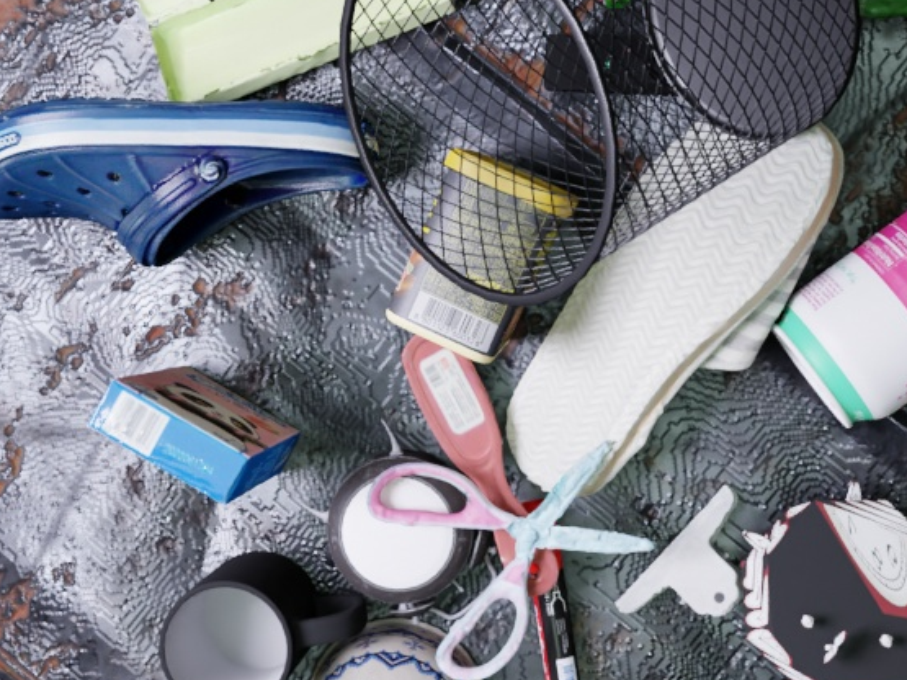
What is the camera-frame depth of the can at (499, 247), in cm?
86.7
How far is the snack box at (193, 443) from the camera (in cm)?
86.9
